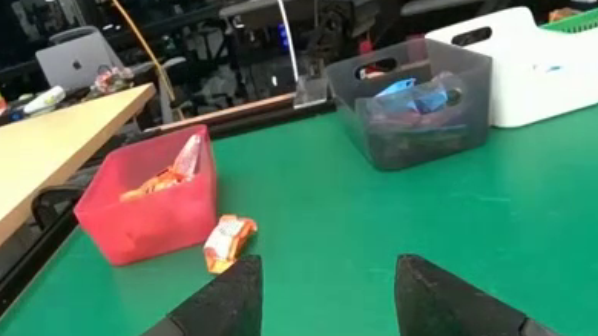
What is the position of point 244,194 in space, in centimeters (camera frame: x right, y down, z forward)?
(-6.1, 3.0, 55.2)

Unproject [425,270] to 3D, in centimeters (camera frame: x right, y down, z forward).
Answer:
(2.4, 2.0, 9.6)

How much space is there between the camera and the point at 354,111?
51.6 centimetres

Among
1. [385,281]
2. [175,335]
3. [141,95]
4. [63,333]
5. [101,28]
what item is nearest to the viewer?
[175,335]

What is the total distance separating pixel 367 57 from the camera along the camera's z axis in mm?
671

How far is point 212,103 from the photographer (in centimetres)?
301.9

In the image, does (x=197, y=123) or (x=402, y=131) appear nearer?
(x=402, y=131)

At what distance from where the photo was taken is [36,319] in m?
0.42

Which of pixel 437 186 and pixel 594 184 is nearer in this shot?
pixel 594 184

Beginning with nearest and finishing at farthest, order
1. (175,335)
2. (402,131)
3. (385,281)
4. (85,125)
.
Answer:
(175,335) < (385,281) < (402,131) < (85,125)

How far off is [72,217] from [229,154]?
218 mm

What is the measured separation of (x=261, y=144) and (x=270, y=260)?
29.4 cm

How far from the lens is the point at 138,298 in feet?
1.35

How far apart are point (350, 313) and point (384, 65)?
42.6 cm

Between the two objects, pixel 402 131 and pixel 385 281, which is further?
pixel 402 131

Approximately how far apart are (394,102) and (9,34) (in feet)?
9.25

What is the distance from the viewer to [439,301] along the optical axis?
0.08 metres

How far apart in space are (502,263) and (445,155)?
18.6cm

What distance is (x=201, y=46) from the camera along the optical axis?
9.839 feet

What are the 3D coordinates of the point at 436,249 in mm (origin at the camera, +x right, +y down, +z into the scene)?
(102, 61, 375)

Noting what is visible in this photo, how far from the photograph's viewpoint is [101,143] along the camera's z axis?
92.7 centimetres

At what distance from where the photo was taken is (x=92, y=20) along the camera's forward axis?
8.624 ft

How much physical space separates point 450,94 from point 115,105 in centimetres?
85.3
